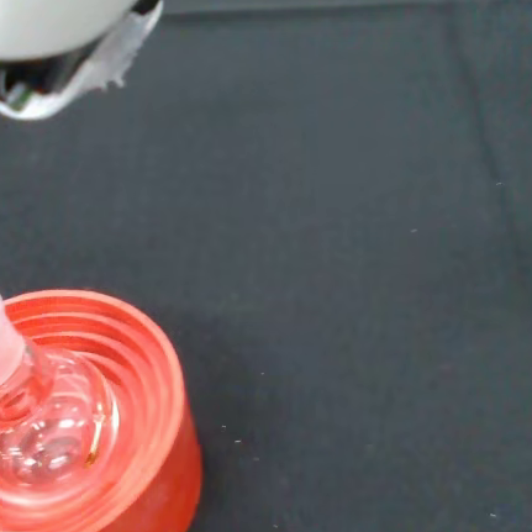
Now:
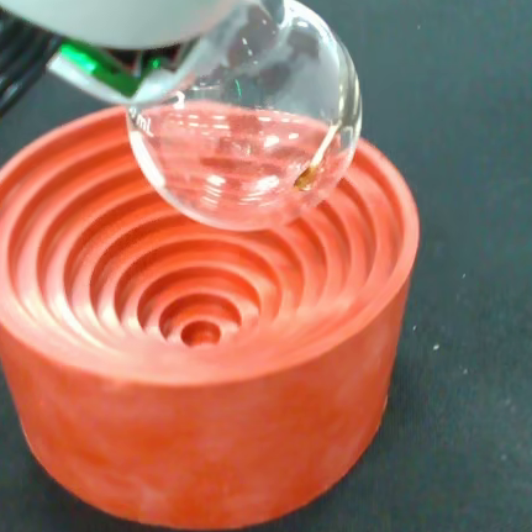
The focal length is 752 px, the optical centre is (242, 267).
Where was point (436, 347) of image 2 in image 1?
[237, 441]
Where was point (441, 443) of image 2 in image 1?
[233, 524]
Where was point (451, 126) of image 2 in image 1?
[265, 226]
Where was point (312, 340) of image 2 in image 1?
[108, 506]
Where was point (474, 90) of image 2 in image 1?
[287, 184]
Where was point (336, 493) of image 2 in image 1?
out of view
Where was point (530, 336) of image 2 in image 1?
[303, 423]
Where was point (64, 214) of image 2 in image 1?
out of view
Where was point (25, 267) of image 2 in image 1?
out of view
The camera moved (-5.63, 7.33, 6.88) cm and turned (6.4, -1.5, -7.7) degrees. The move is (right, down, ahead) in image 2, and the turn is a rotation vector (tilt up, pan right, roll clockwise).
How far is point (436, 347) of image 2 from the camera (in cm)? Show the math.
In image 1: (237, 441)
Lens distortion: small
Corrected for the turn = (237, 441) rotated by (-6.4, 1.5, 7.7) degrees = (227, 531)
Disparity in x = 227 - 436 = -209 px
Pixels from centre = 227 - 242 = -15 px
Depth = (focal length * move right - pixels from centre * move ahead) / disparity = (752 * (-5.63) - (-15) * 6.88) / (-209) = (-4233.76 - (-103.2)) / (-209) = -4130.56 / (-209) = 19.8 cm
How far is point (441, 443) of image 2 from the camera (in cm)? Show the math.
In image 1: (233, 524)
Lens distortion: small
Corrected for the turn = (233, 524) rotated by (-6.4, 1.5, 7.7) degrees = (211, 619)
Disparity in x = 211 - 441 = -230 px
Pixels from centre = 211 - 242 = -31 px
Depth = (focal length * move right - pixels from centre * move ahead) / disparity = (752 * (-5.63) - (-31) * 6.88) / (-230) = (-4233.76 - (-213.28)) / (-230) = -4020.48 / (-230) = 17.5 cm
